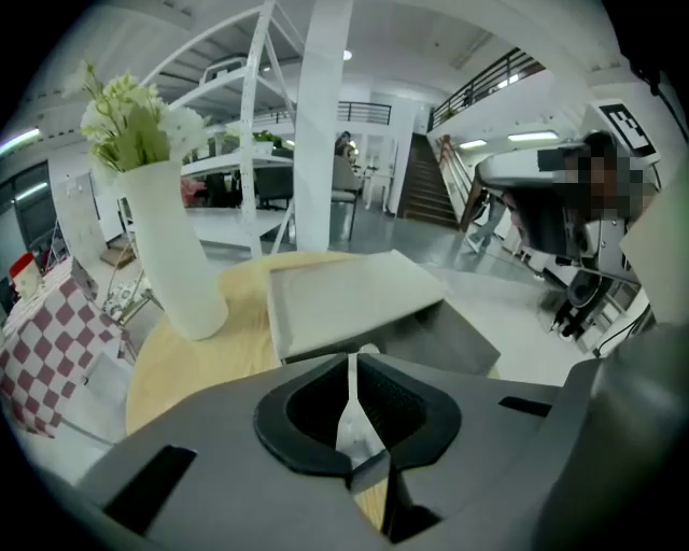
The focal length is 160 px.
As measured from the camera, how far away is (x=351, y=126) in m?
4.573

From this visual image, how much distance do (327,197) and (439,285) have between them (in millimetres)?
1146

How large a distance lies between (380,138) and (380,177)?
3.376m

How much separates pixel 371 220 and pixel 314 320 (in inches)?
97.23

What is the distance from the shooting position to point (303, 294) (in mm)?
190

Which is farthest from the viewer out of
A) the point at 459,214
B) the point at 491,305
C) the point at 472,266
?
the point at 459,214

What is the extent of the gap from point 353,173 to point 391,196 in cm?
194.6

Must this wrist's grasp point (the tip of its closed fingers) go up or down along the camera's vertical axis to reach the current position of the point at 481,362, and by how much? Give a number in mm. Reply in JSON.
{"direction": "down", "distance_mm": 66}

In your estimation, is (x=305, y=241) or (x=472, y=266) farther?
(x=472, y=266)

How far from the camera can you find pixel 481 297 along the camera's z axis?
1.115m

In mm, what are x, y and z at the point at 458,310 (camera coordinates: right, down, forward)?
(157, 52, 206)

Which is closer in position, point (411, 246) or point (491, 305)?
point (491, 305)

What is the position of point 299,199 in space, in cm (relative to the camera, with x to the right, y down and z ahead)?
(-34.0, -51.9, 104.8)

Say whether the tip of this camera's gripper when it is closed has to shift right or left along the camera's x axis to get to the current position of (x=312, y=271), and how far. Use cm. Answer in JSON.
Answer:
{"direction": "left", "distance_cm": 5.9}

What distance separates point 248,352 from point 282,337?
103 millimetres

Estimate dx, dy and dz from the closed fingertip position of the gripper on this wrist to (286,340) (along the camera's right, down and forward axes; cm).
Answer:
(-6.4, 0.7, 2.7)

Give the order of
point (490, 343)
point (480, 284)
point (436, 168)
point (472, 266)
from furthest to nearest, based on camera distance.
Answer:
point (436, 168), point (472, 266), point (480, 284), point (490, 343)

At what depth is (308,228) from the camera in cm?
117.0

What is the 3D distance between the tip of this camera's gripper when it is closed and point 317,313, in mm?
75

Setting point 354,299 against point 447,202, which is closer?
point 354,299

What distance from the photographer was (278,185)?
48.57 inches

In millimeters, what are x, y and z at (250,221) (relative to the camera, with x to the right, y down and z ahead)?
(-484, -261, 710)

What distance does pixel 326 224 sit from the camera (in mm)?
1281

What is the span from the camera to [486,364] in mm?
163

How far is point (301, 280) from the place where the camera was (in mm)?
209

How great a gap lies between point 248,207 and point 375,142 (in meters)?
6.149

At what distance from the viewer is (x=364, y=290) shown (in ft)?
0.685
